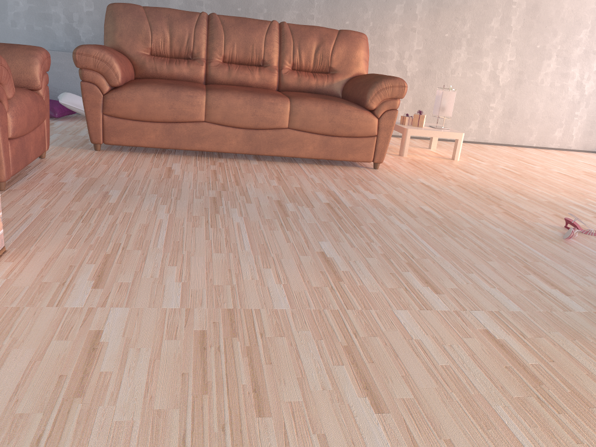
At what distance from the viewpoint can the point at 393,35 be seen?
5.15 m

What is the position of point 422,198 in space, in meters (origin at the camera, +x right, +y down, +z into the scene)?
(0.74, -0.15, 3.08)

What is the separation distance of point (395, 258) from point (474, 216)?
0.93 m

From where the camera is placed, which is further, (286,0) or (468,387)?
(286,0)

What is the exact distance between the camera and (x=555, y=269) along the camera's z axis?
7.05 ft

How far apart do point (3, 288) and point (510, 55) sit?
17.6 ft

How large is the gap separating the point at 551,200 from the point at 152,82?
273 centimetres

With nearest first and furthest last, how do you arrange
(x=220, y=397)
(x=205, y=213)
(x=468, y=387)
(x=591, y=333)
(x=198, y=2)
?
(x=220, y=397), (x=468, y=387), (x=591, y=333), (x=205, y=213), (x=198, y=2)

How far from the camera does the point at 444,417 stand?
1.16 meters

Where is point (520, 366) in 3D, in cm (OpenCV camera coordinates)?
(60, 39, 140)

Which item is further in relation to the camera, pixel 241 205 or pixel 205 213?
pixel 241 205

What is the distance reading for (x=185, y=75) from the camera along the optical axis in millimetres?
3837

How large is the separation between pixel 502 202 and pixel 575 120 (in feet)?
11.1

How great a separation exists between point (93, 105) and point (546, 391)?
9.74 ft

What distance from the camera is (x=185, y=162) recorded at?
10.9ft

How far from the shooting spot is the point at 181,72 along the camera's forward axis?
3822mm

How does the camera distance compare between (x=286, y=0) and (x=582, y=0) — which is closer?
(x=286, y=0)

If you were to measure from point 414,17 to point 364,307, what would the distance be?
4297 mm

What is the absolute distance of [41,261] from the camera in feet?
5.61

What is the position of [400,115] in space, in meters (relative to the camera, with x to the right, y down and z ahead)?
(1.08, -1.14, 5.44)

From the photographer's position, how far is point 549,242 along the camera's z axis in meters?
2.49

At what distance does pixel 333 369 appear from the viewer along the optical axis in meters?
1.29

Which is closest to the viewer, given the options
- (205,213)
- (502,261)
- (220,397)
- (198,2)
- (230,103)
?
(220,397)
